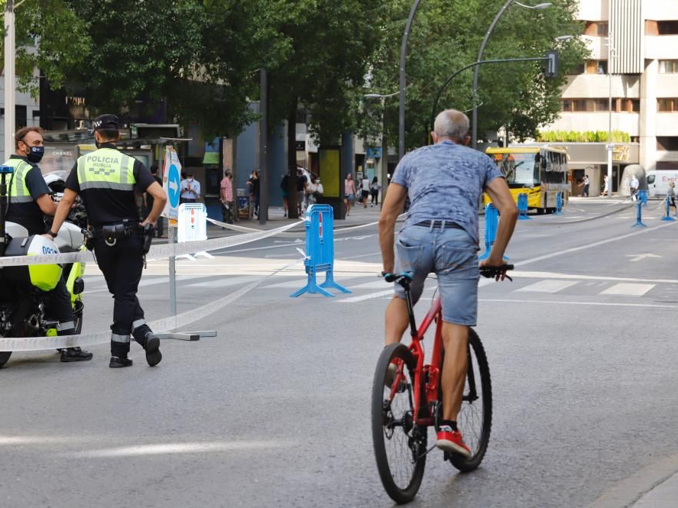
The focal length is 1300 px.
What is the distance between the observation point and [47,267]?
933 centimetres

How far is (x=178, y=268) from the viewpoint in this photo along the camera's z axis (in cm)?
2136

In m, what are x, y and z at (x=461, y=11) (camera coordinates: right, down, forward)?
(5.52, -10.97, 58.73)

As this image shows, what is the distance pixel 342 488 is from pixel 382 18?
3908 centimetres

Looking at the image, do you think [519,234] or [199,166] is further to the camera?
[199,166]

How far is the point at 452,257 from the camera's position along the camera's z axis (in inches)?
222

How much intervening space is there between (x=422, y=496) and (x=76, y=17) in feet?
85.0

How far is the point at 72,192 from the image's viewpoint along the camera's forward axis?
9032mm

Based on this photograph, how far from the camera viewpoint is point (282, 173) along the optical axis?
64.9m

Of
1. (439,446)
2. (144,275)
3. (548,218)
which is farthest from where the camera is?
(548,218)

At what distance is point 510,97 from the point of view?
6330 cm

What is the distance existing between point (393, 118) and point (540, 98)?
26445 mm

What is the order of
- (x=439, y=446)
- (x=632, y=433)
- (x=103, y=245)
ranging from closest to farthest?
(x=439, y=446) → (x=632, y=433) → (x=103, y=245)

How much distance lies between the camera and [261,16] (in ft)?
118

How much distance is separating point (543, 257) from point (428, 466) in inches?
719

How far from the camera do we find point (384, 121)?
180 ft

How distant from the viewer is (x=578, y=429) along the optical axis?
7.16 meters

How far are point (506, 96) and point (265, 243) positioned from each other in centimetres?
3463

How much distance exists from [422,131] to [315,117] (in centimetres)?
1462

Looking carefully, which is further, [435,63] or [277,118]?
[435,63]

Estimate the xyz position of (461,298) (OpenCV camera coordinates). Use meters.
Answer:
(0.53, 0.19, 5.67)

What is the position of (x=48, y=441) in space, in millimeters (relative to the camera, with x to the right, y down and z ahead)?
(-1495, 964, 6673)

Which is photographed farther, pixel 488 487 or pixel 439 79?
pixel 439 79
